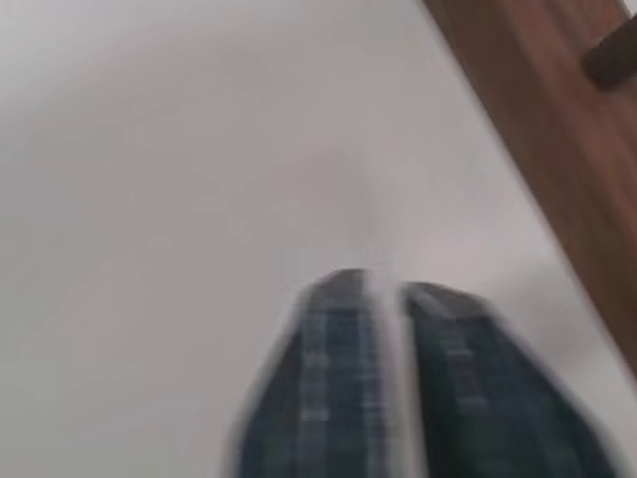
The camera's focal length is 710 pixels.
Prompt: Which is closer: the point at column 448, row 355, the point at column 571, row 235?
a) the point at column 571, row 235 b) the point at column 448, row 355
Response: b

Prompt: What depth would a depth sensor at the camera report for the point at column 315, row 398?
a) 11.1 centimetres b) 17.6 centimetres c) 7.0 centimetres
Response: c

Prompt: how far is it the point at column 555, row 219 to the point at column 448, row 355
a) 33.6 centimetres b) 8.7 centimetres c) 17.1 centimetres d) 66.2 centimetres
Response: b

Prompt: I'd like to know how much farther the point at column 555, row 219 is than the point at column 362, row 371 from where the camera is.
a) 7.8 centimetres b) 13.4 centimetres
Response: a

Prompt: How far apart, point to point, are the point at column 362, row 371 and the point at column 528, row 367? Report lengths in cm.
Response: 1.8 centimetres

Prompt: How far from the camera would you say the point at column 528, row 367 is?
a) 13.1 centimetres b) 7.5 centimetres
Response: b

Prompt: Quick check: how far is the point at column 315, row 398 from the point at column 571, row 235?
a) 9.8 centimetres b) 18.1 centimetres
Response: a

